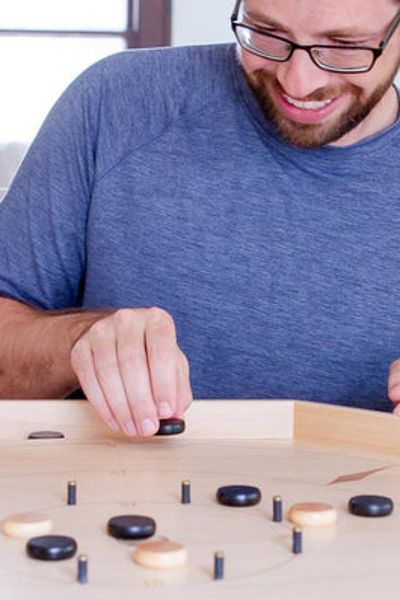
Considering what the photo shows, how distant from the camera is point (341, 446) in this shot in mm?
1162

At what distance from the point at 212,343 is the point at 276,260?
127mm

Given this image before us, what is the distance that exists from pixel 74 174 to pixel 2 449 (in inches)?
19.0

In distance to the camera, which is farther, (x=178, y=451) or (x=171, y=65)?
(x=171, y=65)

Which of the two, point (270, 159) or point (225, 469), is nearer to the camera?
point (225, 469)

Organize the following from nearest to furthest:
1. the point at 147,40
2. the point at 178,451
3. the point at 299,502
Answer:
1. the point at 299,502
2. the point at 178,451
3. the point at 147,40

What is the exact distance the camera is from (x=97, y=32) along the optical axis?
4.80 m

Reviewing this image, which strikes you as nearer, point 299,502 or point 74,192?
point 299,502

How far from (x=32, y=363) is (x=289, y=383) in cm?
32

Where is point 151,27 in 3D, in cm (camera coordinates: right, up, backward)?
(-19, 105, -478)

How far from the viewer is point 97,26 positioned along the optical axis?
4822 millimetres

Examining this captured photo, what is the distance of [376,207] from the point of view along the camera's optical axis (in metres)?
1.52

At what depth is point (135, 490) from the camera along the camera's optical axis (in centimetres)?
98

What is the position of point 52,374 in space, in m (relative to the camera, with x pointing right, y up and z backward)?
(-0.16, -0.08, -1.33)

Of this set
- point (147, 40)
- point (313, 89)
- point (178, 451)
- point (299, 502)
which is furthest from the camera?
point (147, 40)

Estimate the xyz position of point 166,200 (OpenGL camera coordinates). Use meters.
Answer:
(-0.04, 0.12, -1.51)

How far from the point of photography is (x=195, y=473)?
3.42 ft

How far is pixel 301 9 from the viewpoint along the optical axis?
1.32 metres

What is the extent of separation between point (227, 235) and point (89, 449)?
1.48 feet

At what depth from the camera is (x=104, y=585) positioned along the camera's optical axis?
75cm

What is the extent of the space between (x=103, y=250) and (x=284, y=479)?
21.6 inches

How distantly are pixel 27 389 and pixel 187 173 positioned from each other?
0.34 m

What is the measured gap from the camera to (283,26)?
1.33 m
